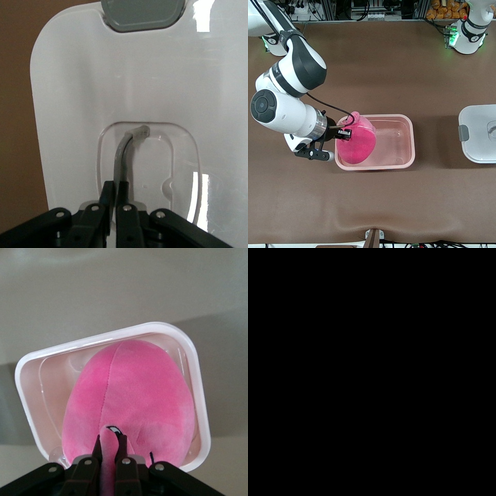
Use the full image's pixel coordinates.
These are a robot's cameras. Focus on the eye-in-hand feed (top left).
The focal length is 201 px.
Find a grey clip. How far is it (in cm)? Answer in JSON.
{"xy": [141, 13], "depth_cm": 22.1}
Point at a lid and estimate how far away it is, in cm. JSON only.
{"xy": [242, 93], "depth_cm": 21.0}
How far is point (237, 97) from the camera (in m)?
0.212
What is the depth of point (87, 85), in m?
0.261
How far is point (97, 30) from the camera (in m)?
0.241
